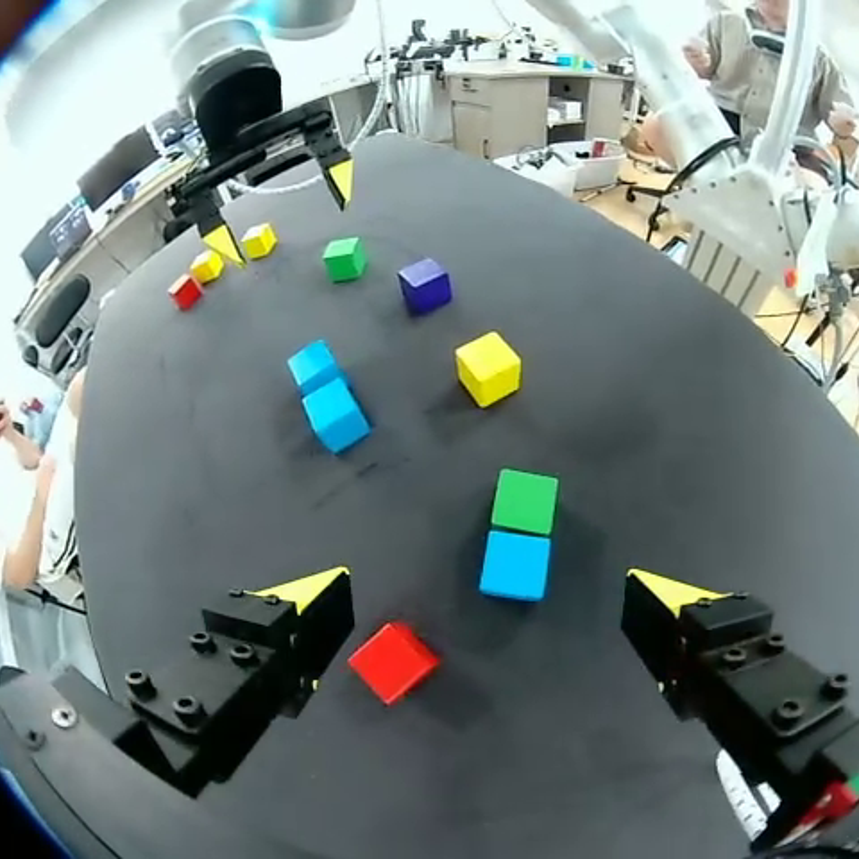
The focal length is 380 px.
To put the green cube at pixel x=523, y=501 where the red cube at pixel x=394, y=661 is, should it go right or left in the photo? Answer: left
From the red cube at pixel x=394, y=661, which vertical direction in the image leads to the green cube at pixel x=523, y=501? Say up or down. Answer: up
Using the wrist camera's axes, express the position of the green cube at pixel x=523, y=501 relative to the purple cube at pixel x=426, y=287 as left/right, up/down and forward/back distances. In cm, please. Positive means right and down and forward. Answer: [6.5, 14.8, -8.6]
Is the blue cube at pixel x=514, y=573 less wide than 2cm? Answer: No.
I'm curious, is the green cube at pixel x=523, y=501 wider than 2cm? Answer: Yes.
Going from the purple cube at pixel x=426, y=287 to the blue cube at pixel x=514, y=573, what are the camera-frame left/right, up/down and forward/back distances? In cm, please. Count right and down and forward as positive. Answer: [5.9, 18.1, -10.2]
